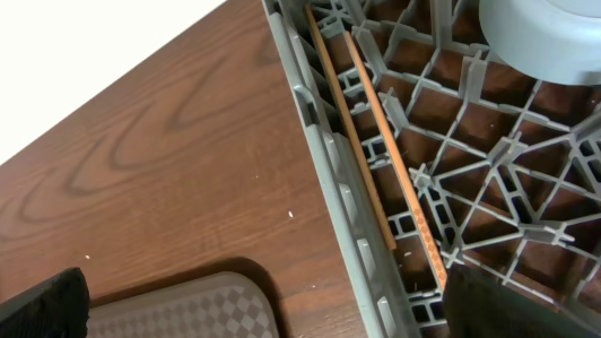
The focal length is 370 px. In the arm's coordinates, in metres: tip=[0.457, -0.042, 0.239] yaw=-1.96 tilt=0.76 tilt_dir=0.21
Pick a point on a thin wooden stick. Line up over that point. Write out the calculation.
Thin wooden stick: at (402, 175)
Going straight down, the gripper lands at: (386, 253)
Error right in the picture: about 0.013 m
Error up in the picture: about 0.060 m
Picture right, in the arm's axes = (cos(yaw), sin(yaw)) = (cos(-1.96), sin(-1.96)) = (-0.379, -0.925)
Picture up, in the arm's axes = (-sin(yaw), cos(yaw)) = (0.925, -0.379)
Move = error right * picture right + error up * picture up = 0.013 * (-0.379, -0.925) + 0.060 * (0.925, -0.379) = (0.051, -0.035) m
Goal = tip + move = (0.457, -0.042) + (0.051, -0.035) = (0.508, -0.077) m
Distance to move = sqrt(0.051^2 + (-0.035)^2) = 0.062 m
Lined up already (within 0.02 m)? 0.062 >= 0.02, so no
